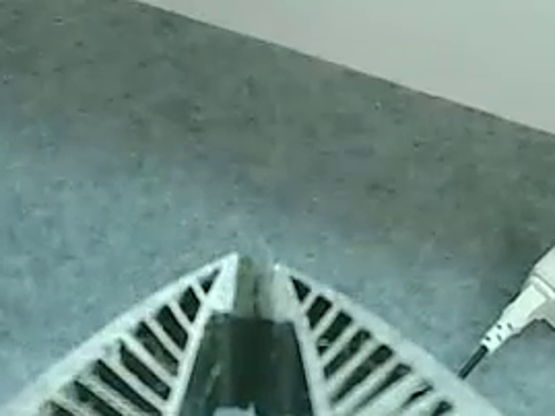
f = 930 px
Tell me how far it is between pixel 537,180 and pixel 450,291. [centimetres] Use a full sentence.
The 3D distance between pixel 537,180 and pixel 450,291 comes to 8.0 cm.
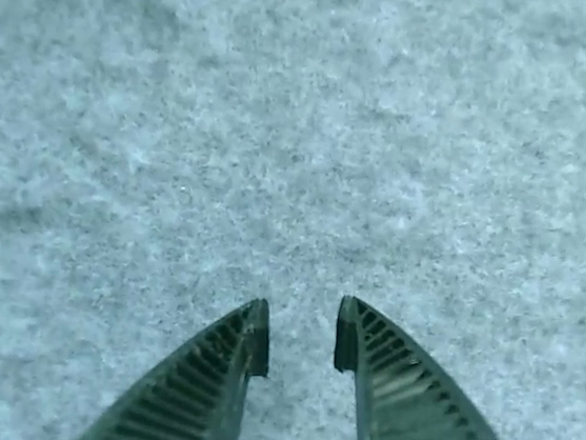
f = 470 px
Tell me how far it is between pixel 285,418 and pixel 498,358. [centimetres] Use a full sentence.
The 3D distance between pixel 285,418 and pixel 498,358 comes to 6.2 cm.
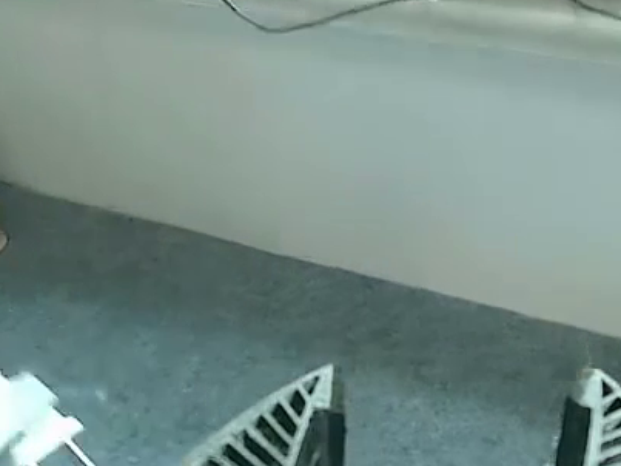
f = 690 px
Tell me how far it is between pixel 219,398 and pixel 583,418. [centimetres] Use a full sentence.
The 3D distance between pixel 219,398 and pixel 583,418 comes to 44.1 cm.
